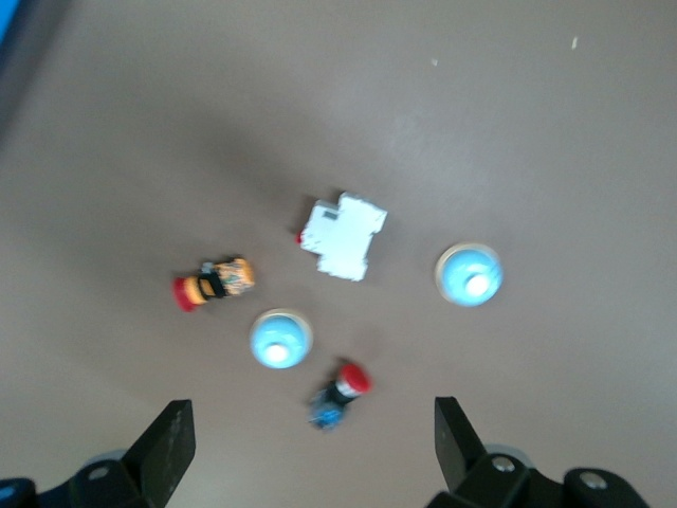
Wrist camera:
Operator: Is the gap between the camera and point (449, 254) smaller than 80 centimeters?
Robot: yes
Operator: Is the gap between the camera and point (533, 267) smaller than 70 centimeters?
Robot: yes
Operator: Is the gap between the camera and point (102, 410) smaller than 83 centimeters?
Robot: yes
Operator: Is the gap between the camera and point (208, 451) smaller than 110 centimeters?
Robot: yes
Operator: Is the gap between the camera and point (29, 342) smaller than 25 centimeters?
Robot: no
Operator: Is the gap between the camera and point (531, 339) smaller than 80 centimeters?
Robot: yes
